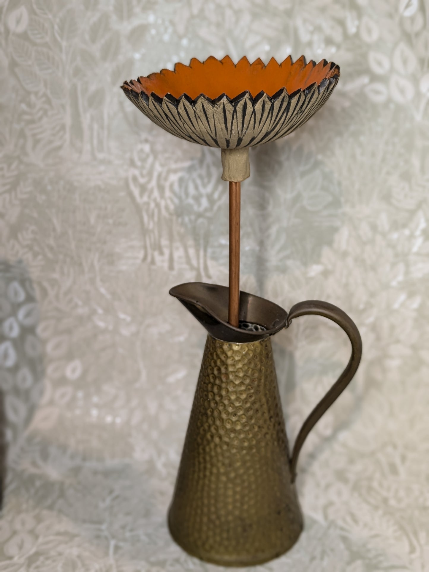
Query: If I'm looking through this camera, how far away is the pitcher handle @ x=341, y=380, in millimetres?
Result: Approx. 803 millimetres.
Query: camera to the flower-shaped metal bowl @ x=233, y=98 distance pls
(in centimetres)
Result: Approx. 72 centimetres.
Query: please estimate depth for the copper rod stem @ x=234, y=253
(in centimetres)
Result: Approx. 78 centimetres.
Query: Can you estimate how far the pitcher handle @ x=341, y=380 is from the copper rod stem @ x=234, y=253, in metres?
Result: Approx. 0.15 metres.
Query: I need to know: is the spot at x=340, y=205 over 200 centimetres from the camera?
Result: No.
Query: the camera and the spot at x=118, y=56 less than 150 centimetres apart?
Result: Yes.
